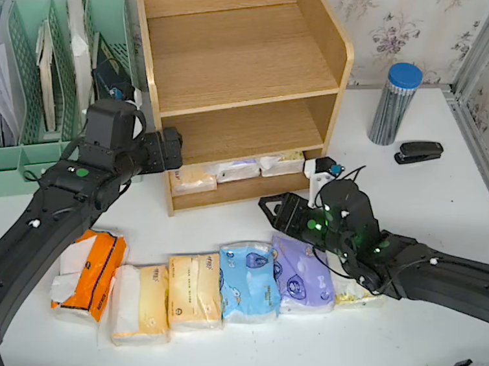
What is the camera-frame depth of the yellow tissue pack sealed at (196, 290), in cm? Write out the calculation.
Edge pixels: (168, 290), (224, 290)
True span ≈ 9.9 cm
Span in the image = 224 − 168 = 56 px
Focal length ≈ 470 px
Distance = focal length × true span ÷ span in the image = 470 × 9.9 ÷ 56 = 83.1 cm
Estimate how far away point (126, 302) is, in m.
0.829
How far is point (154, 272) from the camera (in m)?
0.866
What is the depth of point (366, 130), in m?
1.146
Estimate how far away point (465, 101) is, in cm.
127.3
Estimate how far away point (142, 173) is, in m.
0.752
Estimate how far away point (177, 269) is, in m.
0.876
